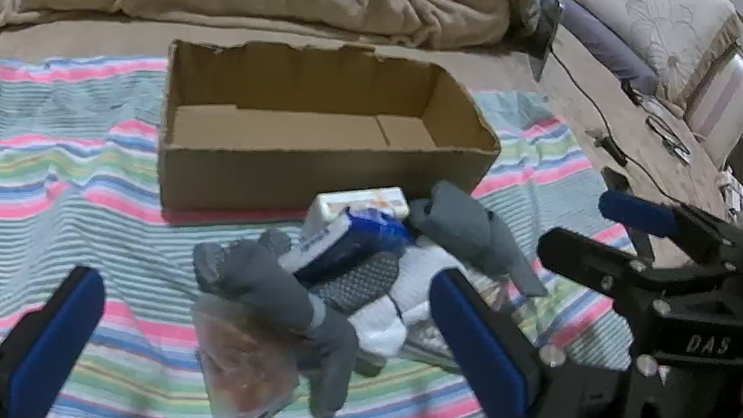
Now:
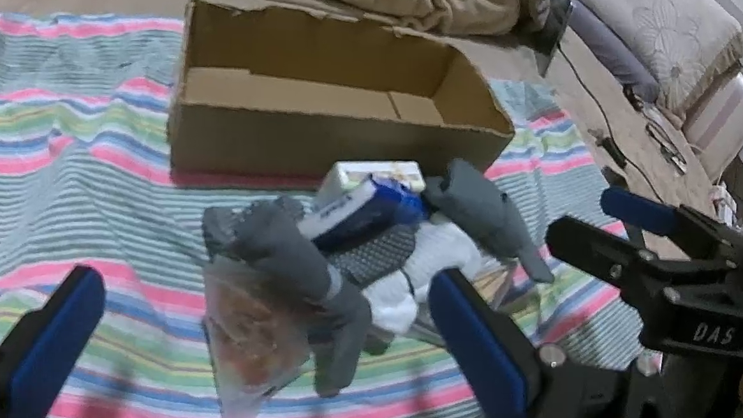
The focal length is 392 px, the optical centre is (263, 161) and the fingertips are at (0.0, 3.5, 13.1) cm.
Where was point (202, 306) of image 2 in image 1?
[195, 339]
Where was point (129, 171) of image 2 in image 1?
[122, 213]
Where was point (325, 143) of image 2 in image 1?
[308, 175]
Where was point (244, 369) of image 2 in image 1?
[236, 397]
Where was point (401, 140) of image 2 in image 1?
[383, 167]
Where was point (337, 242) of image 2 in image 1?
[320, 273]
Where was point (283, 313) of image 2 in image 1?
[270, 343]
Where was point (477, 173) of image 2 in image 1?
[462, 194]
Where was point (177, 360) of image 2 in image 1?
[174, 390]
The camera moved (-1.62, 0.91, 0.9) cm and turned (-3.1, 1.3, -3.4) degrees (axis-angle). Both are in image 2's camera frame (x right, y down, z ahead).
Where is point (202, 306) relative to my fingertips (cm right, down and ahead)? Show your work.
Same point in image 1: (195, 339)
Lens distortion: too large to triangulate
Depth by eye ~ 22.1 cm
Right of the camera ~ -3.6 cm
Down from the camera ~ 8.7 cm
Offset = (right, down, depth) - fingertips = (-3.6, 8.7, 22.1) - (0.0, 3.5, 13.1) = (-3.6, 5.2, 9.0) cm
If I closed now, would that point be between the fingertips? no
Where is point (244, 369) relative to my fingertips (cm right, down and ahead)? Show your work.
Same point in image 1: (236, 397)
Lens distortion: too large to triangulate
Depth by eye ~ 18.2 cm
Right of the camera ~ -1.0 cm
Down from the camera ~ 10.7 cm
Offset = (right, down, depth) - fingertips = (-1.0, 10.7, 18.2) - (0.0, 3.5, 13.1) = (-1.0, 7.2, 5.1) cm
If I closed now, would that point be between the fingertips? no
